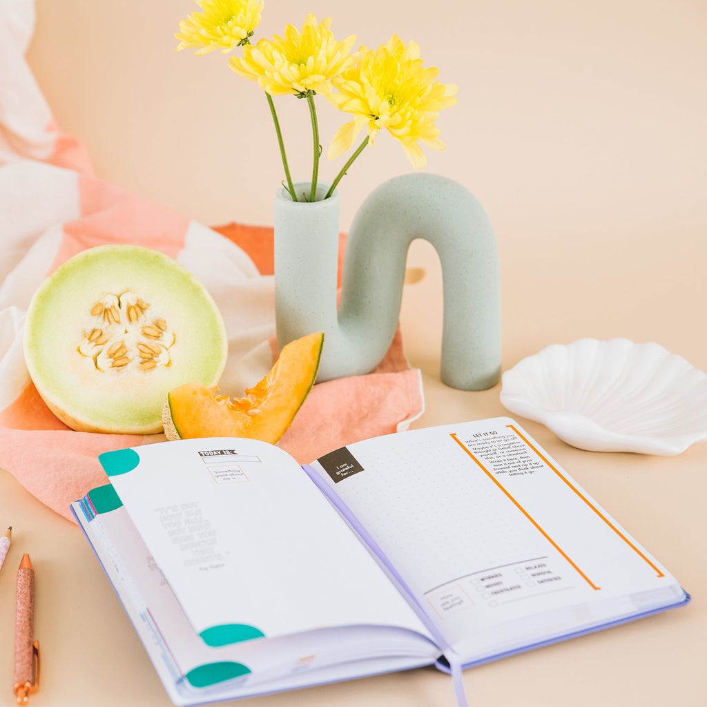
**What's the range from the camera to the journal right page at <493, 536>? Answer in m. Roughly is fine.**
Roughly 0.82 meters from the viewpoint.

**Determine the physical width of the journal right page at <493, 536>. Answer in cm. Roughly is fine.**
Looks like 13 centimeters.

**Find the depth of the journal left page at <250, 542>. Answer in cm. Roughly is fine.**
Approximately 77 centimeters.

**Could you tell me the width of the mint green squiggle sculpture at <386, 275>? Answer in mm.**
roughly 170 millimeters

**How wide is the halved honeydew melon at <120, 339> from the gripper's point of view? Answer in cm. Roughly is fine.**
Maybe 14 centimeters.

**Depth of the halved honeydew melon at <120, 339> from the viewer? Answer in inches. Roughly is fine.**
Maybe 38 inches.

